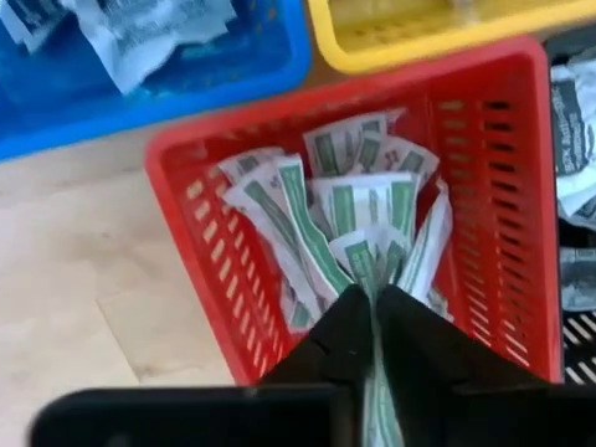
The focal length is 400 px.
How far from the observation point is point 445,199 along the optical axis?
6.04 inches

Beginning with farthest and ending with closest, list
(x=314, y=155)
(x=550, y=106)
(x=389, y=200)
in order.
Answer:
(x=314, y=155)
(x=389, y=200)
(x=550, y=106)

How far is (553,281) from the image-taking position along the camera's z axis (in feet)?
0.422

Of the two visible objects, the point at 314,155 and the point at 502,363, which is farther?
the point at 314,155

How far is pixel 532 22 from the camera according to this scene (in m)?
0.101

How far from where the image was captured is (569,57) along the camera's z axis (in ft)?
0.451

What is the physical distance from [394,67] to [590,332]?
17.3cm

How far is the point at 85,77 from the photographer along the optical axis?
5.74 inches

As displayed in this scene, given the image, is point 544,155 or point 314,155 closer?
point 544,155

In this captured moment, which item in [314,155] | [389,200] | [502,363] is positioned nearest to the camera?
[502,363]

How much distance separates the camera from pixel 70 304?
177 millimetres

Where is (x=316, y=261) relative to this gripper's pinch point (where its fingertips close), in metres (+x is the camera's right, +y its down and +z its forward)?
(-0.013, -0.008, 0.024)

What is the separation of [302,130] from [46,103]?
0.089 meters

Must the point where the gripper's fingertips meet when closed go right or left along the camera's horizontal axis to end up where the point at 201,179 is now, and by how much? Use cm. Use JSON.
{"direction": "left", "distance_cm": 5.0}

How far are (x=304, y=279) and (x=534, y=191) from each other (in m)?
0.082

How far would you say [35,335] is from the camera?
180 millimetres

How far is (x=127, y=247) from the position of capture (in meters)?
0.171

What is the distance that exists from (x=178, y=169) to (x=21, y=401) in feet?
0.502

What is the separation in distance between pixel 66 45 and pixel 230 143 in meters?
0.065

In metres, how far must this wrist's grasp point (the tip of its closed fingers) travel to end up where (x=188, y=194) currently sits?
0.059

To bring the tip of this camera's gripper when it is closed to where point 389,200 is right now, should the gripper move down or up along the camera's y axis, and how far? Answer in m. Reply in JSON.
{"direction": "up", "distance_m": 0.028}

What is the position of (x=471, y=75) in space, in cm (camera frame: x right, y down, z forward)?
(5.3, -4.5, 11.8)

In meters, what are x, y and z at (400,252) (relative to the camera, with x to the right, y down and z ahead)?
(0.035, 0.010, 0.133)

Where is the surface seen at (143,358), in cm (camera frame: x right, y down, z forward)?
(-7.0, 6.2, 18.8)

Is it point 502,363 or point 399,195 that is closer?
point 502,363

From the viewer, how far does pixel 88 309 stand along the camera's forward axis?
0.178 metres

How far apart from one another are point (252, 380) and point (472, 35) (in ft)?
0.400
